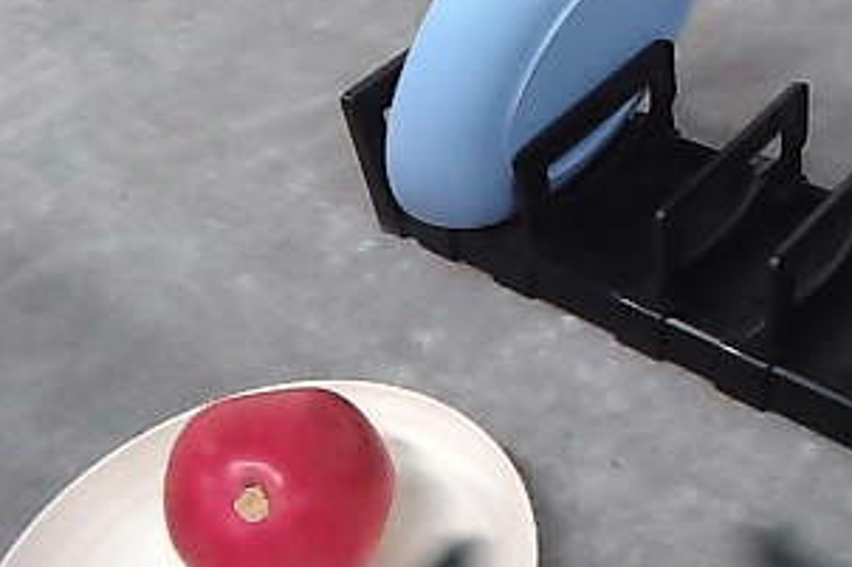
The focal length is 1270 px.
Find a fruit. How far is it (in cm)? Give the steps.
Position in the image: (280, 478)
Edges: (165, 495), (390, 495)
Size in the image = 390 - 165 = 225 px
True size ~ 7.5 cm
Distance from the camera = focal length * true size / size in the image = 1270 * 7.5 / 225 = 42.3 cm
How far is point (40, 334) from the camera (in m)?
0.601
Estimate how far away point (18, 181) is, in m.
0.698
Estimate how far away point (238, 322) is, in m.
0.591
